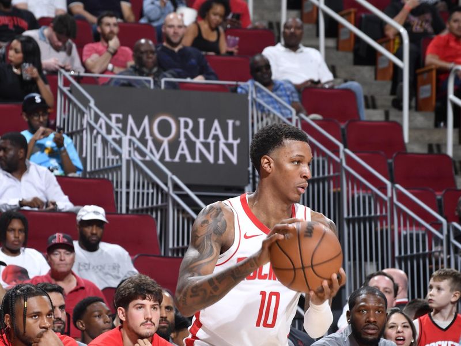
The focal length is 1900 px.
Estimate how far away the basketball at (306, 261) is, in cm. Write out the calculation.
Edges: (269, 257), (343, 257)
Actual size ≈ 29.0 cm
Size in the image = 343 - 269 = 74 px
Depth = focal length * actual size / size in the image = 1900 * 29.0 / 74 = 744.6 cm
